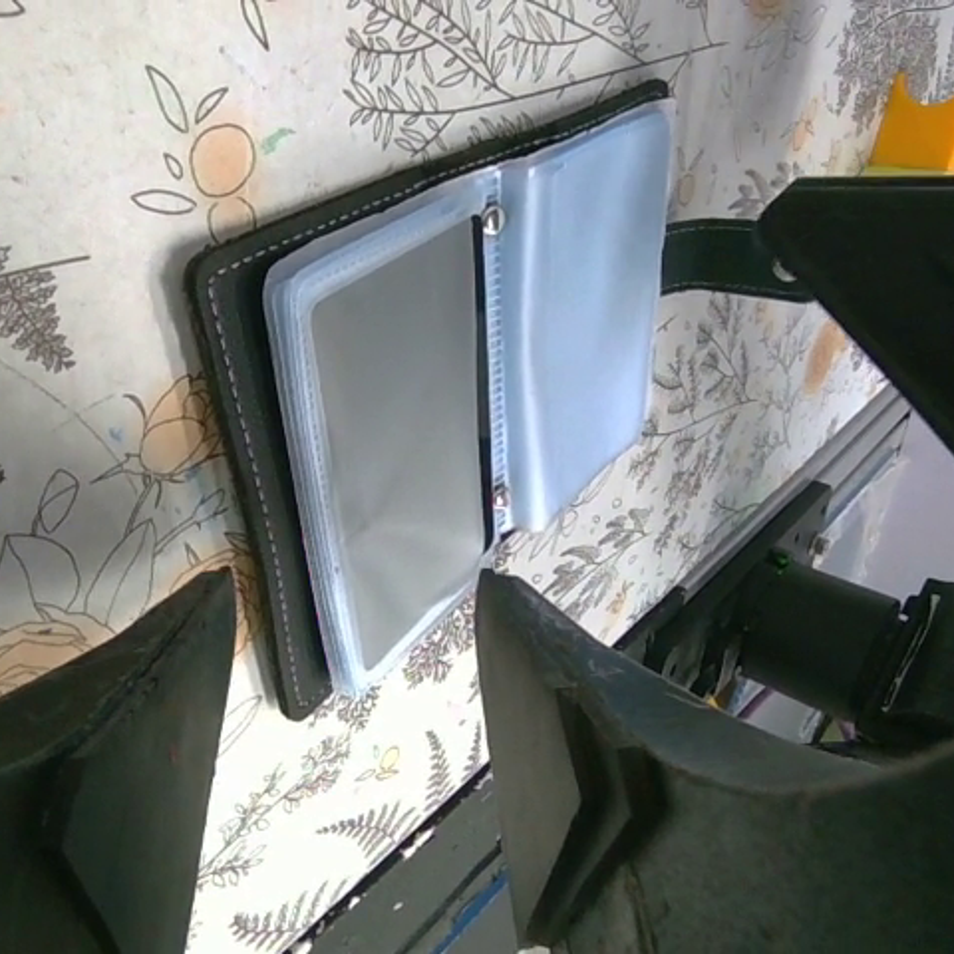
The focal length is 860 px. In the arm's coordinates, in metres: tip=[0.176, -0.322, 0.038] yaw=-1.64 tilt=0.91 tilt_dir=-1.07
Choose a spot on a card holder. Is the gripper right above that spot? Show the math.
Card holder: pixel (422, 317)
Where the gripper would land: (276, 552)
Offset right in the image: about 0.040 m
Offset up in the image: about 0.039 m
Image right, in the arm's axes = (cos(yaw), sin(yaw)) = (cos(-1.64), sin(-1.64)) = (-0.069, -0.998)
Image up, in the arm's axes = (-sin(yaw), cos(yaw)) = (0.998, -0.069)
Move = offset right * image right + offset up * image up = 0.040 * (-0.069, -0.998) + 0.039 * (0.998, -0.069) = (0.036, -0.043) m
Target = tip + move = (0.176, -0.322) + (0.036, -0.043) = (0.212, -0.365) m
Length of the move = sqrt(0.036^2 + (-0.043)^2) = 0.056 m
Lined up (within 0.02 m)? 0.056 >= 0.02, so no
